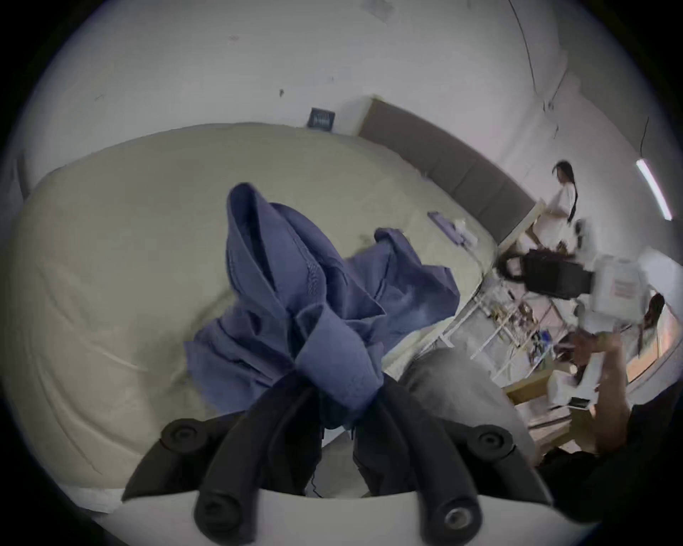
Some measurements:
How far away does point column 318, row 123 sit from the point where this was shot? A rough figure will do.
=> That's 104 centimeters.
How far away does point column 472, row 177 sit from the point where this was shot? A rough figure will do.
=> That's 73 centimeters.
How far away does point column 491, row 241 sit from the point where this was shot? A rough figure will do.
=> That's 72 centimeters.
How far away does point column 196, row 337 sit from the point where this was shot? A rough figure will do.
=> That's 18 centimeters.
